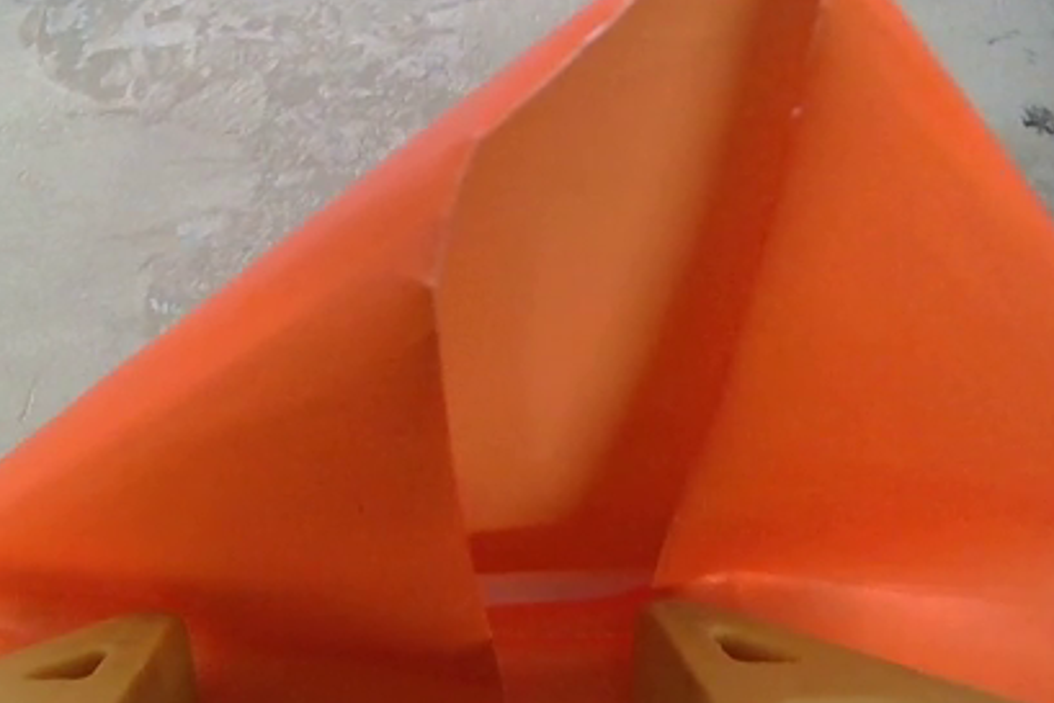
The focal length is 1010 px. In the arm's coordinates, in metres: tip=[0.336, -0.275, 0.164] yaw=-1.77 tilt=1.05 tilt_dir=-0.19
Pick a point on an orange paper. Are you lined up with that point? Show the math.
Orange paper: at (923, 397)
Where the gripper would land if lowered vertically: (405, 653)
Offset right in the picture: about 0.040 m
Offset up in the picture: about 0.013 m
Picture right, in the arm's axes = (cos(yaw), sin(yaw)) = (cos(-1.77), sin(-1.77)) = (-0.198, -0.980)
Picture up, in the arm's axes = (-sin(yaw), cos(yaw)) = (0.980, -0.198)
Move = offset right * picture right + offset up * picture up = 0.040 * (-0.198, -0.980) + 0.013 * (0.980, -0.198) = (0.005, -0.042) m
New position = tip + move = (0.336, -0.275) + (0.005, -0.042) = (0.341, -0.317) m
Length of the move = sqrt(0.005^2 + (-0.042)^2) = 0.042 m
Lined up (within 0.02 m)? 0.042 >= 0.02, so no
